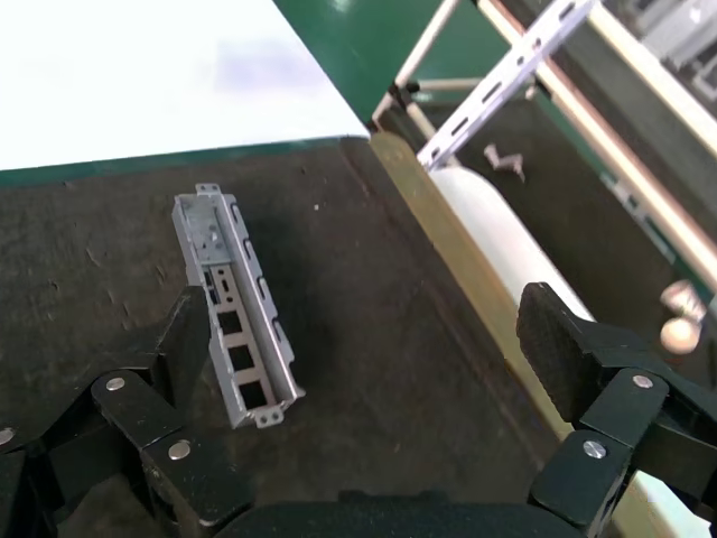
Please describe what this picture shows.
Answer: A black two-fingered gripper is positioned over a dark, worn surface on which a grey slotted metal part lies, with a bright white panel, pale poles and a green floor visible beyond.
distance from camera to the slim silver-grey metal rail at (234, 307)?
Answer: 9.7 inches
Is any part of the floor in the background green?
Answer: Yes, part of the floor in the background is green.
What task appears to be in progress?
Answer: The gripper appears to be approaching the grey metal part on the dark surface, possibly to pick it up.
